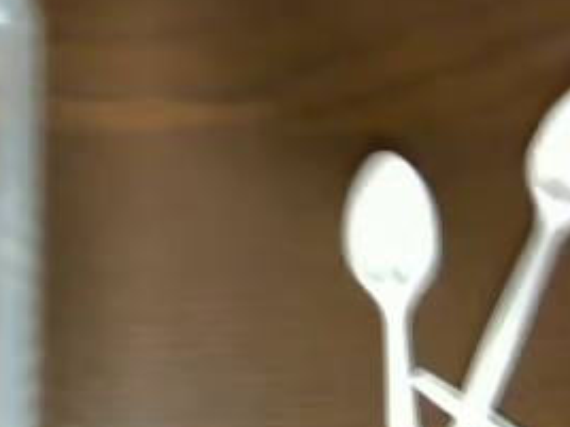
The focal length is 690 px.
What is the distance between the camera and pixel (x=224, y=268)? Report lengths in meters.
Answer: about 0.311 m
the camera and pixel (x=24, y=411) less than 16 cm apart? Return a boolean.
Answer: false
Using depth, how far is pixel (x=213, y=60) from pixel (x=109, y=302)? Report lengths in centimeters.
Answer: about 12.1 cm
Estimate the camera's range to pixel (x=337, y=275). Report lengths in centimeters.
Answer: about 31.8 cm
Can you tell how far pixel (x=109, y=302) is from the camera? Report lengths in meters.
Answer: about 0.300 m
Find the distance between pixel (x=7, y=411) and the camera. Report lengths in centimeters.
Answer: about 28.5 cm
